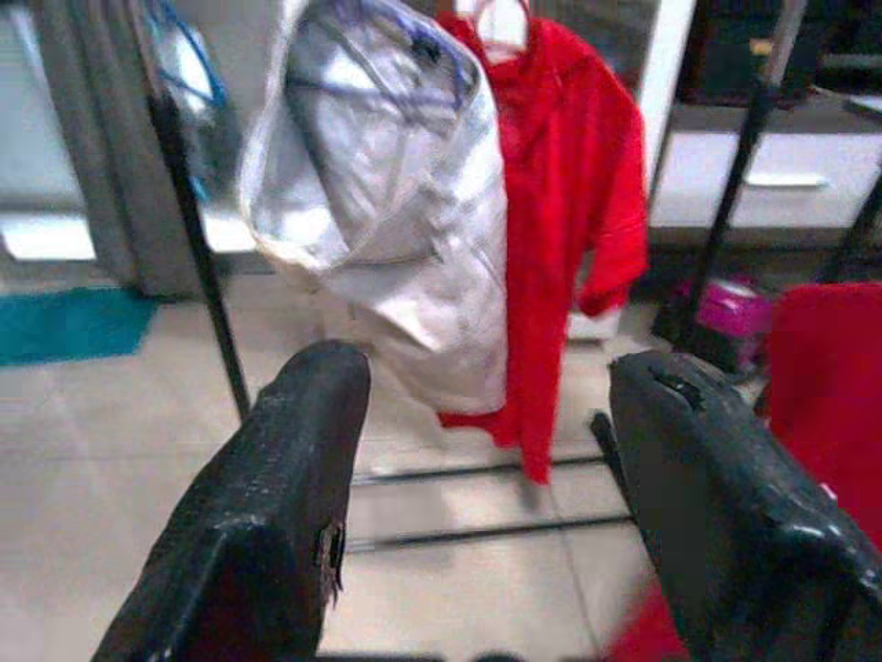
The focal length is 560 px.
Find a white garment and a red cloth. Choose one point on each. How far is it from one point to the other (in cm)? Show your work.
White garment: at (372, 186), depth ≈ 65.7 cm
Red cloth: at (571, 124), depth ≈ 57.9 cm
Offset across the image ≈ 22.1 cm
Depth offset = 65.7 - 57.9 = 7.8 cm
Distance = sqrt(offset across the image^2 + depth offset^2) = sqrt(22.1^2 + 7.8^2) = 23.4 cm
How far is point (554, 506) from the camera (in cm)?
105.1
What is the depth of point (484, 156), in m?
0.53
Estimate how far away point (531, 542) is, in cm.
98.4
